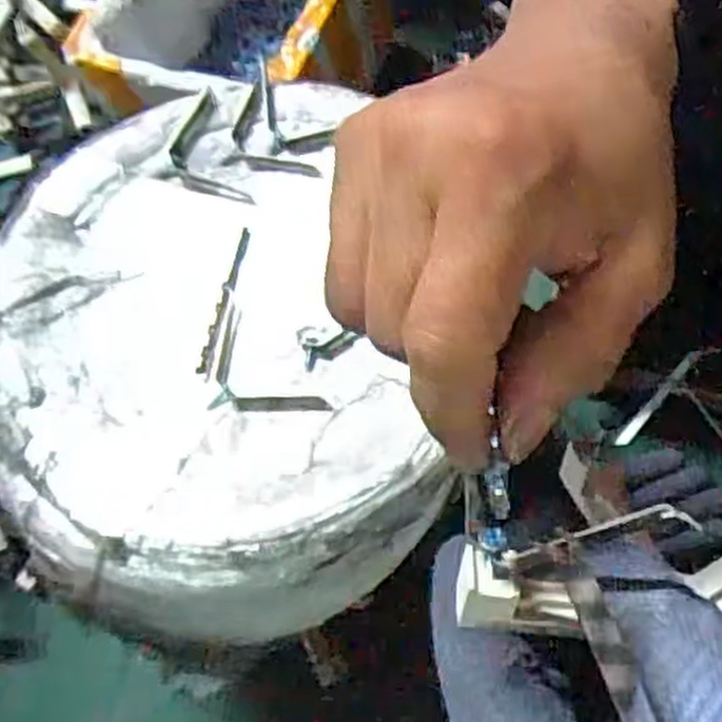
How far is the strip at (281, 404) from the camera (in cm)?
38.7
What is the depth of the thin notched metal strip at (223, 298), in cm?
41.2
